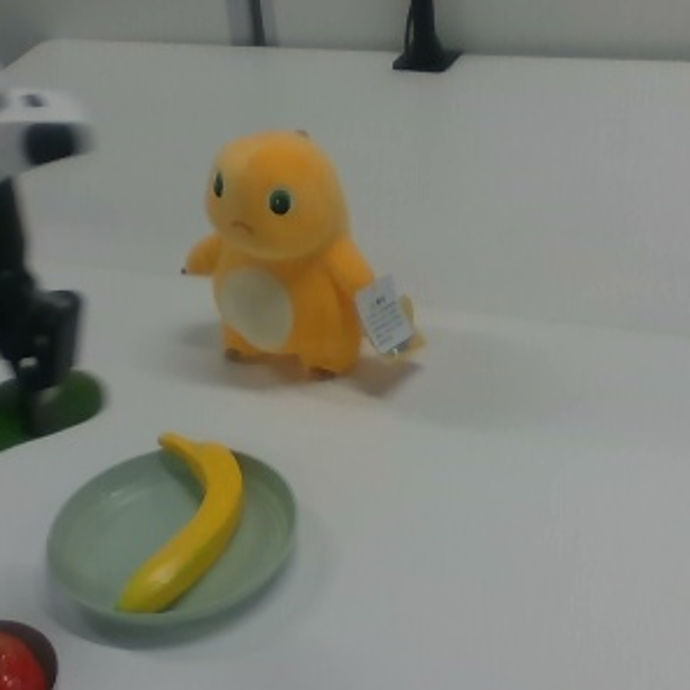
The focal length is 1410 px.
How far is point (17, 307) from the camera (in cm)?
85.7
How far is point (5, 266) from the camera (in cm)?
84.2
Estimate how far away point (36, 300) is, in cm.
85.5
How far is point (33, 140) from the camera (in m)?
0.813
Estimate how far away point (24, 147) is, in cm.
81.2
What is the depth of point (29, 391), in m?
0.889
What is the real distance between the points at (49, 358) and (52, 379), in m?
0.016
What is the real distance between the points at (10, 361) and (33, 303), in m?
0.044
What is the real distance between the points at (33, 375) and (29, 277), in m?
0.064
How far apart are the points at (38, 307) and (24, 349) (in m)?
0.036
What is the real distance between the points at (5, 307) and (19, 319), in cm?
1.2
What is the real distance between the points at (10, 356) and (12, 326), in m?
0.019
